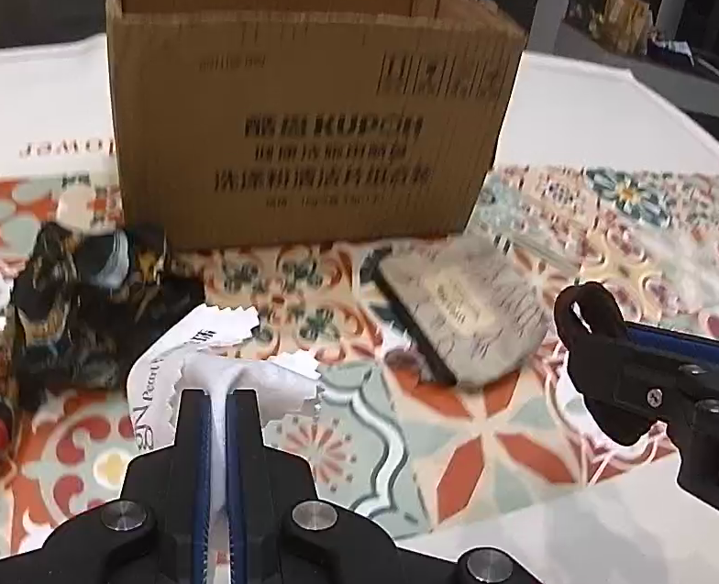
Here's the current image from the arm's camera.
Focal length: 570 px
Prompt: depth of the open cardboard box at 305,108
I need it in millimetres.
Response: 284

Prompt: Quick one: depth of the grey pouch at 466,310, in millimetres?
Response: 330

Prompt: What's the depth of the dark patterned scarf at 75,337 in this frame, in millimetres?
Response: 233

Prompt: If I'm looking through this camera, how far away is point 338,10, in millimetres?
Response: 389

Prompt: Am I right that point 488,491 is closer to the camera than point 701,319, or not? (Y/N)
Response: Y

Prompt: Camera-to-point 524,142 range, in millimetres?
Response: 537

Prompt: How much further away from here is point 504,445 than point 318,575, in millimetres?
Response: 214

